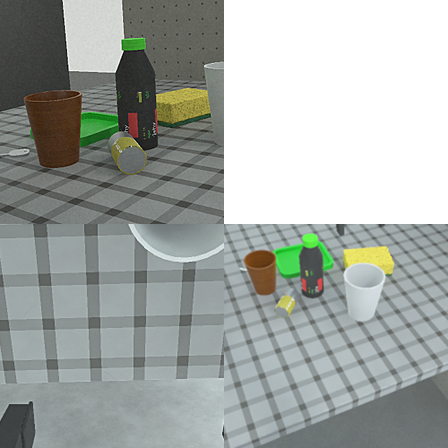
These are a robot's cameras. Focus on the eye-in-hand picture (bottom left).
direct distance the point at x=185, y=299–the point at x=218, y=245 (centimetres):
12.1
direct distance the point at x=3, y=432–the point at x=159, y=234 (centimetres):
22.2
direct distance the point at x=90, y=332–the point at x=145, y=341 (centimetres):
5.7
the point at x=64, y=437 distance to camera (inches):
27.1
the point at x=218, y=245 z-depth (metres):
0.241
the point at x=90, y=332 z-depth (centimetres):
36.9
